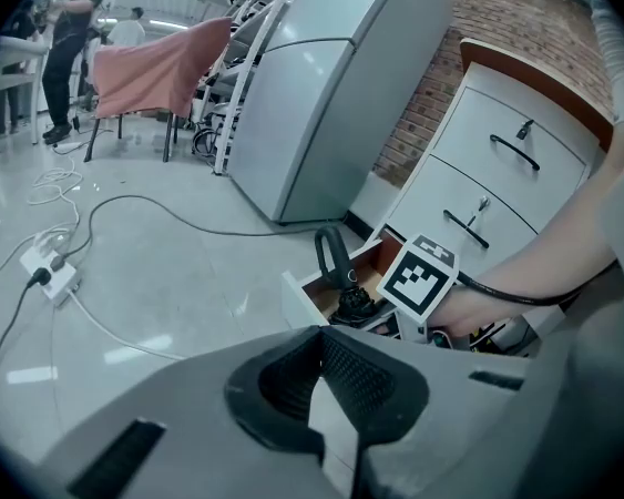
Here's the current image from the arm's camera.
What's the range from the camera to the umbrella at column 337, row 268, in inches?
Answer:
About 11.0 inches.
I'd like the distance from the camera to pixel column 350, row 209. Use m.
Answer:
Pixel column 350, row 209 sits about 1.013 meters away.
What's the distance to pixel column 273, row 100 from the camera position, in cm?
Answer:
48.8 centimeters, roughly.
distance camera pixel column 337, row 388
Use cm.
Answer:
8.2 centimeters.
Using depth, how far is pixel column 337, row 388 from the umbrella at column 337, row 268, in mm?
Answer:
It comes to 205 millimeters.
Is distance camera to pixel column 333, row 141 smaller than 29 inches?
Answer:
Yes
